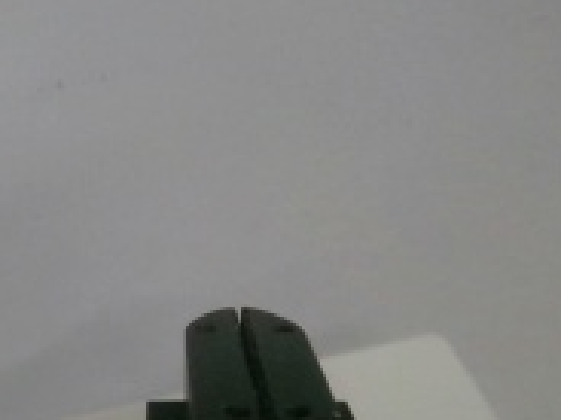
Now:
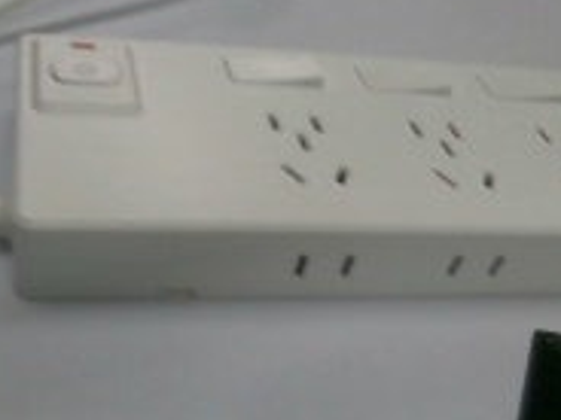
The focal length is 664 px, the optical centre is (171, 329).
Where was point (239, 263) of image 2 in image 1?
out of view
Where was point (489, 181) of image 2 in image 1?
out of view
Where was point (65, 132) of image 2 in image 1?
out of view
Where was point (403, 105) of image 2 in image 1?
out of view
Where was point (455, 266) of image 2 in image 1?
out of view
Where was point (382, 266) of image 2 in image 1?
out of view
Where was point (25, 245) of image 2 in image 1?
out of view
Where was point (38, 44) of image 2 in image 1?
out of view
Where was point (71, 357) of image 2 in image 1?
out of view
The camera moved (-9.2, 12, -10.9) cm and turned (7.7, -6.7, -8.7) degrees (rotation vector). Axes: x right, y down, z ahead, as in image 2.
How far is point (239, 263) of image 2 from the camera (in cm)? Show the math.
Match in image 1: out of view, so can't triangulate
Depth: about 16.5 cm
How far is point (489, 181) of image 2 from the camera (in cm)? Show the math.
Match in image 1: out of view, so can't triangulate
Depth: about 18.5 cm
